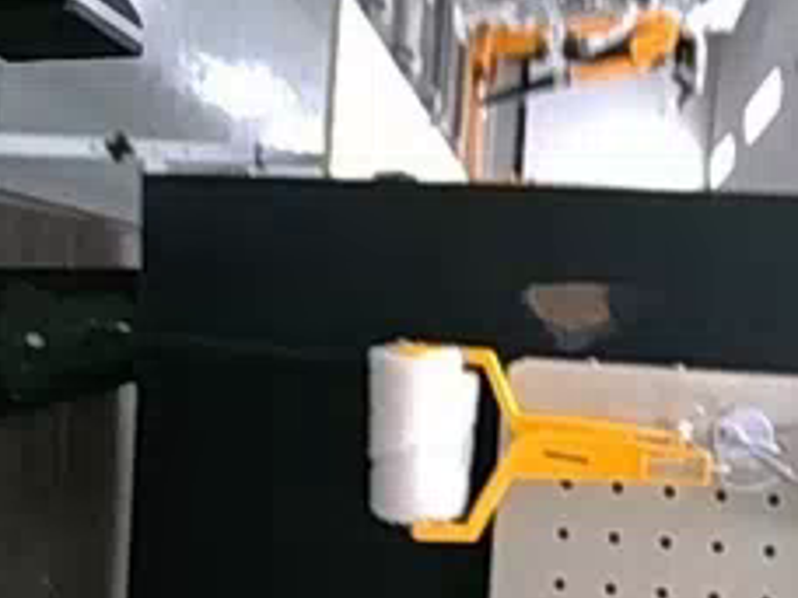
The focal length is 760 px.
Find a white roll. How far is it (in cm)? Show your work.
Location: (421, 386)
Opposite edges: (423, 354), (423, 519)
Size in the image = 519 - 354 = 165 px
Actual size ~ 7.5 cm
Distance = focal length * actual size / size in the image = 760 * 7.5 / 165 = 34.5 cm
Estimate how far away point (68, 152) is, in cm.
118.2
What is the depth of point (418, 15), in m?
4.02
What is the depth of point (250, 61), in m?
2.21
